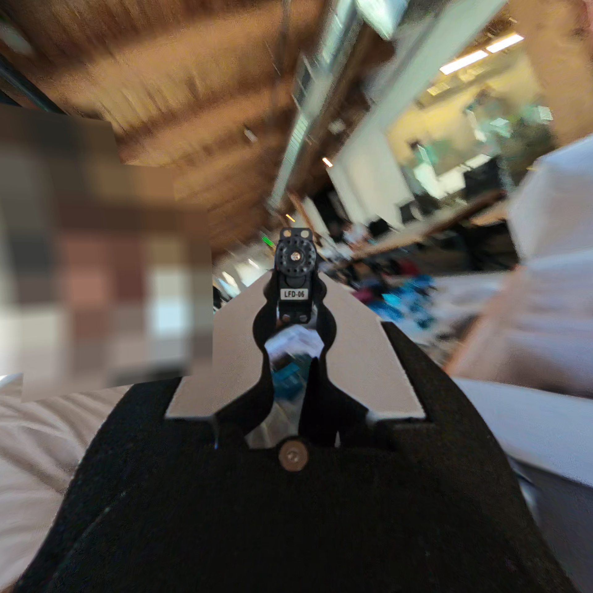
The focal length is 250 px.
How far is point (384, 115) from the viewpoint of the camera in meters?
4.89

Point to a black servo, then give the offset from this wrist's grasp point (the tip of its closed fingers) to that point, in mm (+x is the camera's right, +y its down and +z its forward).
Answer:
(295,276), offset (0, 4, -20)

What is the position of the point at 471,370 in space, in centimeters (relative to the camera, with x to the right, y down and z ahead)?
(18.7, 7.9, 26.6)

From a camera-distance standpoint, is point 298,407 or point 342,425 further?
point 298,407

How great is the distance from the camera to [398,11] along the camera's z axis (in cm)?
212.4

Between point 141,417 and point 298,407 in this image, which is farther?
point 298,407

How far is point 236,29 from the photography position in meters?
2.48

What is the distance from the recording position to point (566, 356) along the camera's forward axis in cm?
25.0

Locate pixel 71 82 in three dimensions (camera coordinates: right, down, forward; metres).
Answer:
(-2.011, -1.917, 2.227)

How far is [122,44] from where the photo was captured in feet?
7.46

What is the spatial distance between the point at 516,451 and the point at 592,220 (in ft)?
1.29

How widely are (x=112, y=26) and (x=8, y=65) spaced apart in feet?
3.02

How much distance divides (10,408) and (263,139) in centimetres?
544.4

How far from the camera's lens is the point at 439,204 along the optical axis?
4931 mm

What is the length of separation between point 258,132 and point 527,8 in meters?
3.80

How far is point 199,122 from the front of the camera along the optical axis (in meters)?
3.54

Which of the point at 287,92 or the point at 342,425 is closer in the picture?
the point at 342,425

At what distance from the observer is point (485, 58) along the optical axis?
3.35 metres
